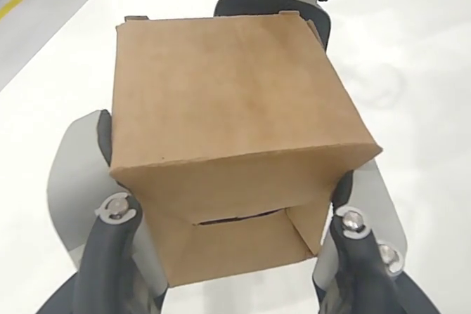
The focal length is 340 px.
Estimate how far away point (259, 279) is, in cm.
23.7
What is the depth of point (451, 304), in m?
0.217
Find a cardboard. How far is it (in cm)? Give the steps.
Location: (237, 129)
Endpoints: (112, 153), (377, 144)
Apparent size = sqrt((377 - 112)**2 + (153 - 144)**2) = 265 px
Physical size ~ 7.7 cm
Distance from the camera = focal length * physical size / apparent size = 340 * 7.7 / 265 = 9.9 cm
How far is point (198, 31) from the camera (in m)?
0.137
